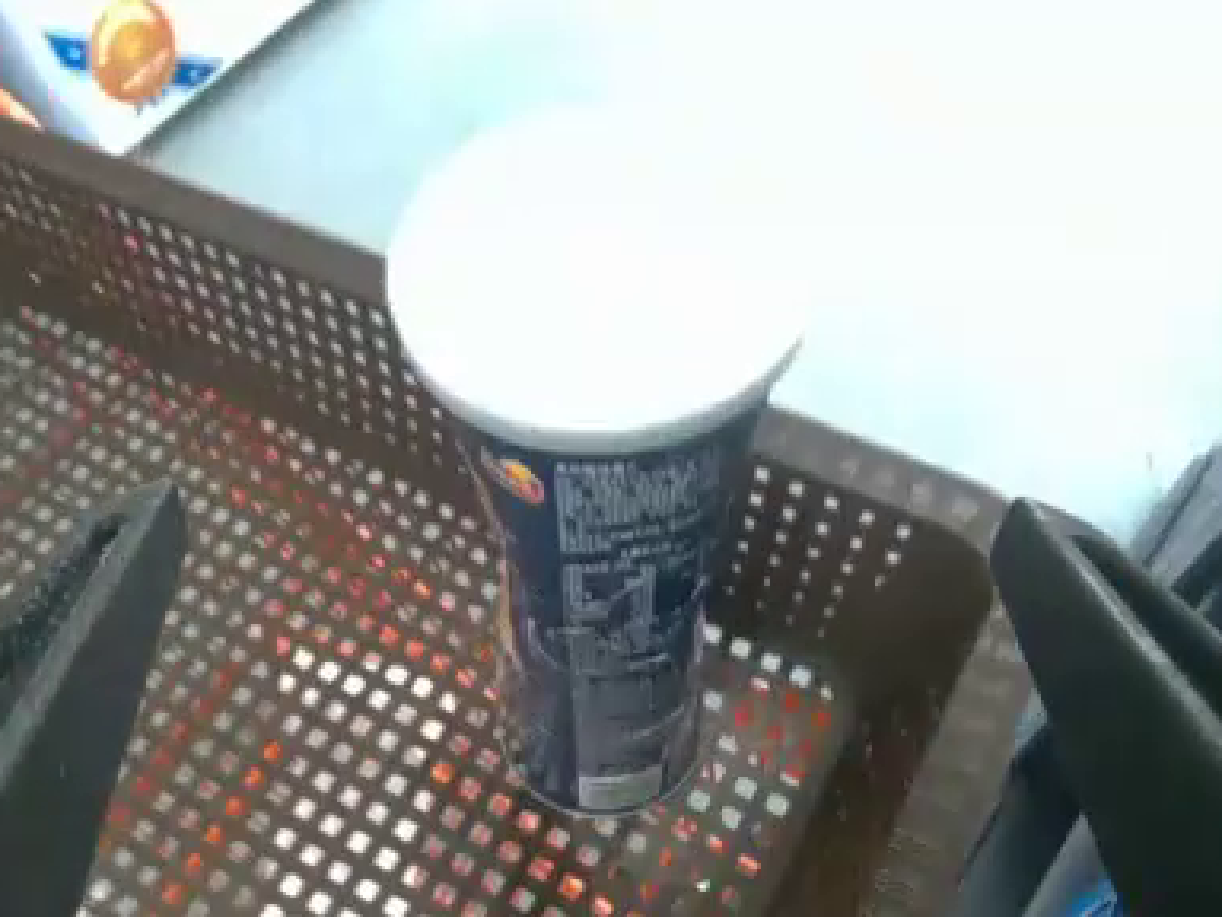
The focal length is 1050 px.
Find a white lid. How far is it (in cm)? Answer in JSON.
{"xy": [593, 291], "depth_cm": 20.4}
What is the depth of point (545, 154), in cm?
22.2
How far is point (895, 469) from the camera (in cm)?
30.8
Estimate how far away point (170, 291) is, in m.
0.415
